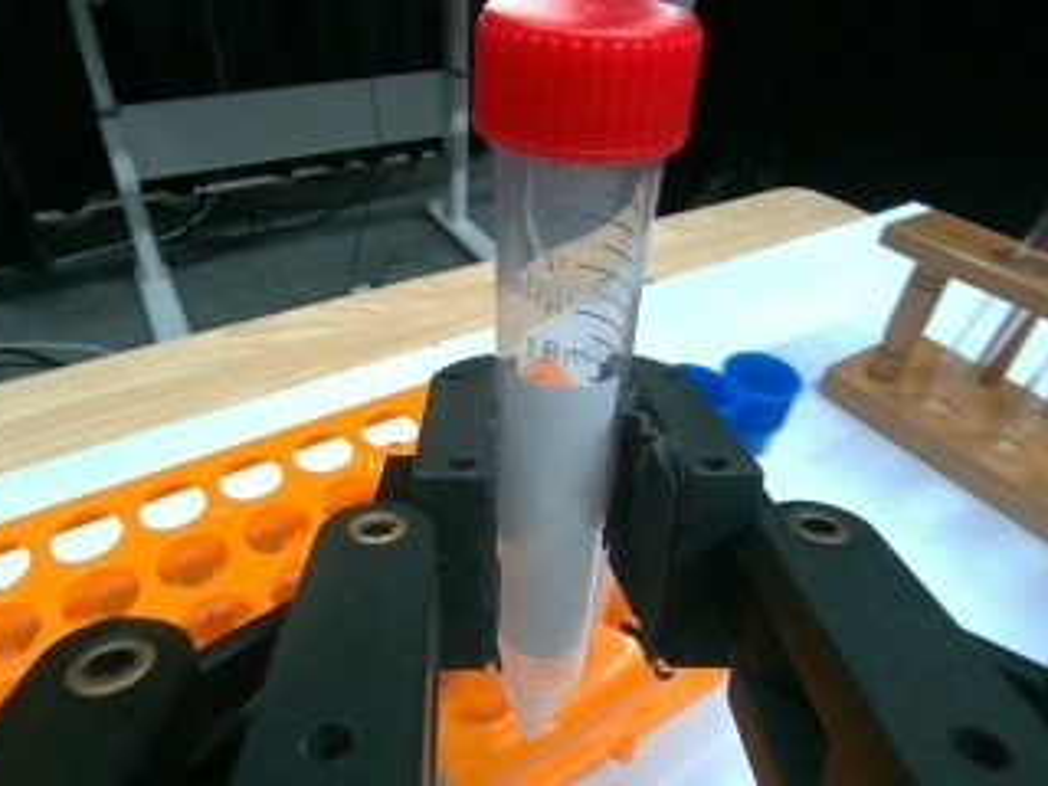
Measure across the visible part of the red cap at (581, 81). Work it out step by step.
Actual size ≈ 2.0 cm
Edge pixels: (476, 81), (695, 81)
Size in pixels = 695 - 476 = 219 px
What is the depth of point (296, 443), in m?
0.219
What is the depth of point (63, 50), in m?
1.654
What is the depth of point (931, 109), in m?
1.020
